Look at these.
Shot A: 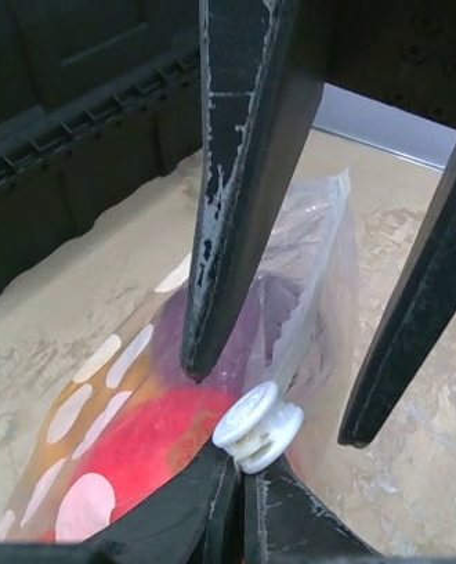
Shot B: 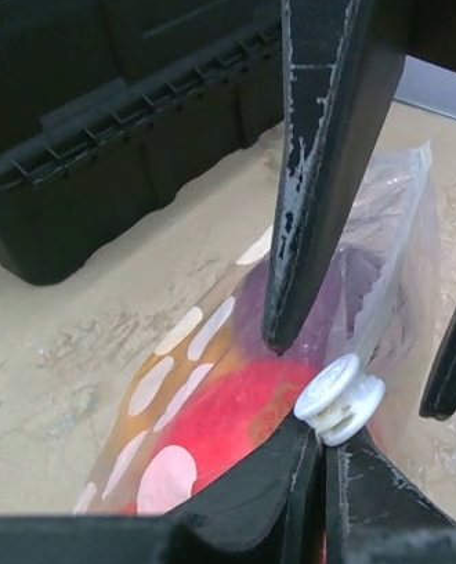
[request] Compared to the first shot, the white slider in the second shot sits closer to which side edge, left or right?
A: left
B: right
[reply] B: right
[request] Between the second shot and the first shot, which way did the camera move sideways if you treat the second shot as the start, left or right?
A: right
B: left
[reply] A: right
